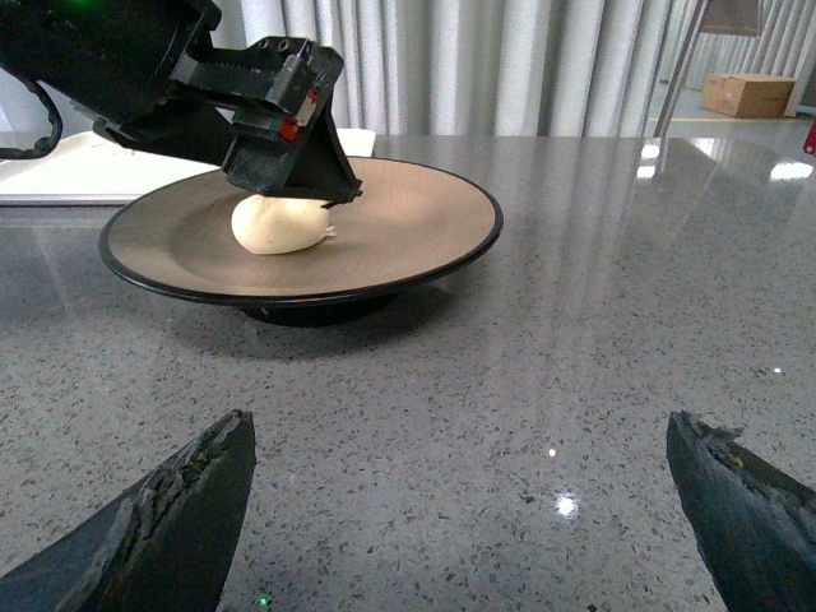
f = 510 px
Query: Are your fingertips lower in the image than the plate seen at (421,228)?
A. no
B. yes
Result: B
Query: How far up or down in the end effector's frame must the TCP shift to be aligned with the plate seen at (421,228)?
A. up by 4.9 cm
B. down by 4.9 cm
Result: B
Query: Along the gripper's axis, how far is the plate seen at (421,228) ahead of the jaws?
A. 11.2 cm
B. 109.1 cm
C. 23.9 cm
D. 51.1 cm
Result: C
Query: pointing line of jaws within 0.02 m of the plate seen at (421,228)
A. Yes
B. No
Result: B
